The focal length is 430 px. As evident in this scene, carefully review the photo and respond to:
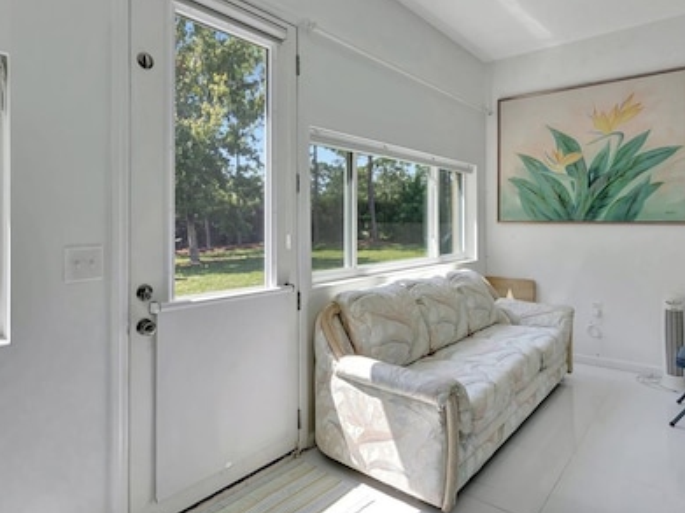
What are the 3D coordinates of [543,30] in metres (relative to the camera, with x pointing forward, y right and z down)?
(3.67, 1.81, -2.03)

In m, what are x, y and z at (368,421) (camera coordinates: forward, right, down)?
(2.23, 0.14, 0.80)

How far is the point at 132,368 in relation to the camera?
6.08 ft

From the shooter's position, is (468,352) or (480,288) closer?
(468,352)

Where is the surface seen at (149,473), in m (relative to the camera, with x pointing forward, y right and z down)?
(1.94, -0.81, 0.91)

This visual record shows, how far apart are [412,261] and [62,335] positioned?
104 inches

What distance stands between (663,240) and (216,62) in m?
3.79

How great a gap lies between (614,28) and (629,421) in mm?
3217

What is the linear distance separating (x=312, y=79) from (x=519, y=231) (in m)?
2.84

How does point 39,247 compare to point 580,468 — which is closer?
point 39,247

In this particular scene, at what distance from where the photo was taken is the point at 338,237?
299 centimetres

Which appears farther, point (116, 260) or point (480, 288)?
point (480, 288)

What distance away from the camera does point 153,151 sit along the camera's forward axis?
185 centimetres

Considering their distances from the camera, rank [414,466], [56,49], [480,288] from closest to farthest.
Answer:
[56,49] < [414,466] < [480,288]

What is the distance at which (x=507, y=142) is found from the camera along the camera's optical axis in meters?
4.34

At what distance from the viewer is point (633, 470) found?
237 cm

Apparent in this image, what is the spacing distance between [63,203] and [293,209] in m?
1.14

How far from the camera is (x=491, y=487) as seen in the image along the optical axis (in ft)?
7.39

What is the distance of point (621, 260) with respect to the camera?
383 centimetres

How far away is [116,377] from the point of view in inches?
70.8

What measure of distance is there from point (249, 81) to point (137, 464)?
186 cm

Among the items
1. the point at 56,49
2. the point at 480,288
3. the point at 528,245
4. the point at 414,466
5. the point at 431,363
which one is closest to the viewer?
the point at 56,49

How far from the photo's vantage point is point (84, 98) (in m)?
1.63
